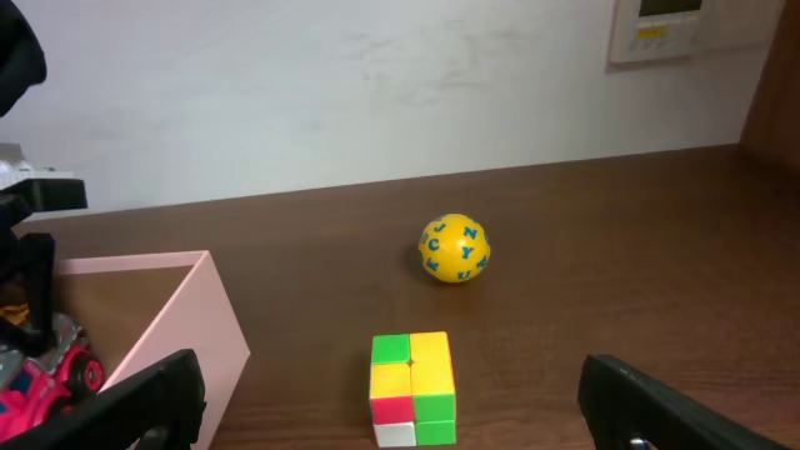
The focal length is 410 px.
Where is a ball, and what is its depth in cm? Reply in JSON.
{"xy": [454, 241], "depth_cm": 35.6}
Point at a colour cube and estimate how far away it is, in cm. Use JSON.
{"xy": [413, 386], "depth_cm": 23.4}
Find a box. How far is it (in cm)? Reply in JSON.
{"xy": [148, 304], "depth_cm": 30.2}
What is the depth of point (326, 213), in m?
0.555
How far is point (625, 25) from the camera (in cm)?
53.5
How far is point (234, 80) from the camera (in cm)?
54.8
